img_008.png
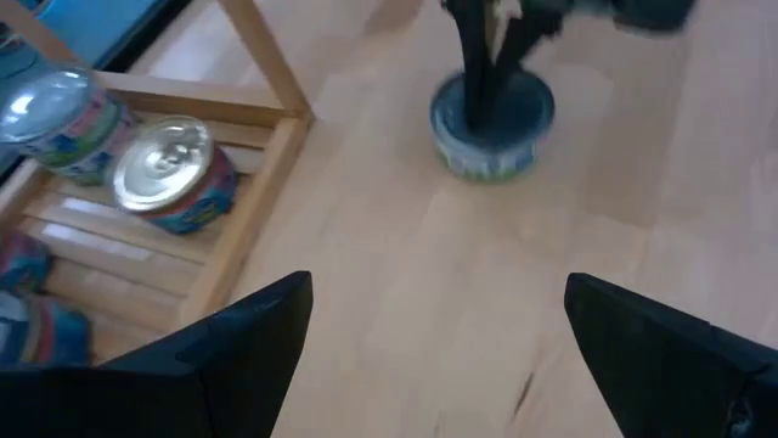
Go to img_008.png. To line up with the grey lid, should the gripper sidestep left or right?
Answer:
Left
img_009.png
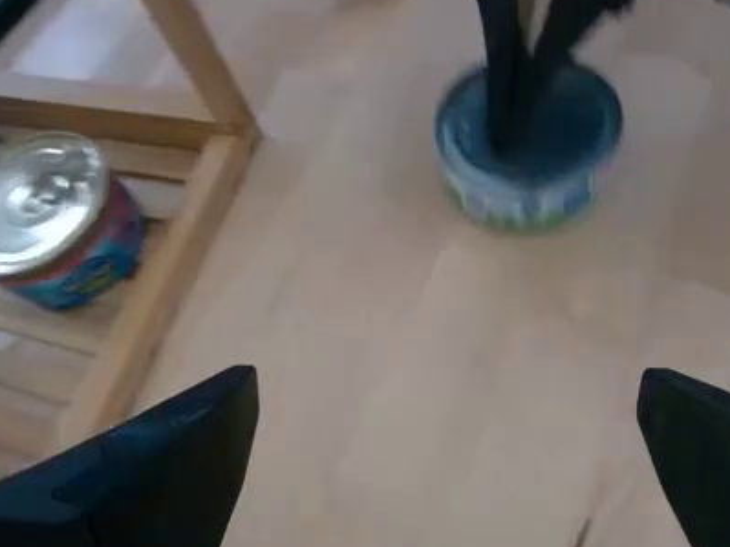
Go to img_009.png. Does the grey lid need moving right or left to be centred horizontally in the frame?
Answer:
Right
